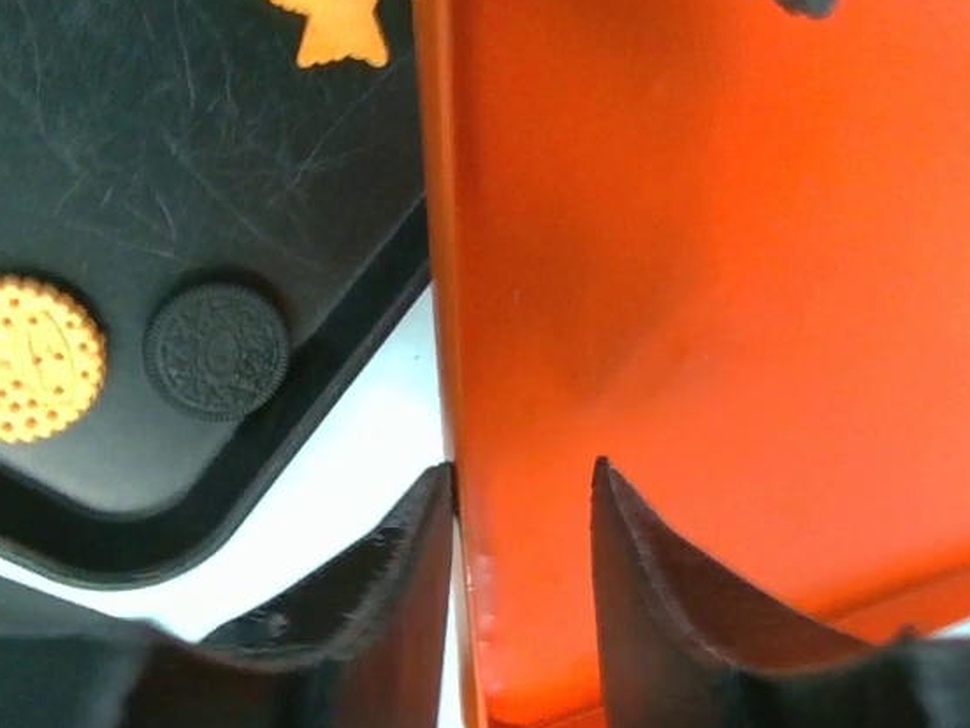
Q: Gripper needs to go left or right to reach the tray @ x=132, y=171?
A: Left for the tray @ x=132, y=171.
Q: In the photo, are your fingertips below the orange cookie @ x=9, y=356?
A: Yes.
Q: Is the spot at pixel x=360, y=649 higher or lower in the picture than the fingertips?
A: In the picture, the spot at pixel x=360, y=649 appears lower than the fingertips.
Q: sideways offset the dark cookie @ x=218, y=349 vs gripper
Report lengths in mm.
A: Looks like 99 mm left.
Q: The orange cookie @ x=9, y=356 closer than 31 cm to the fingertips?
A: Yes.
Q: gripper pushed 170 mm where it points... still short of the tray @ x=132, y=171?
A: No.
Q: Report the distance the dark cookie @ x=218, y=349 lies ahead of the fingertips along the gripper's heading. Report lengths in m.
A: 0.085 m ahead.
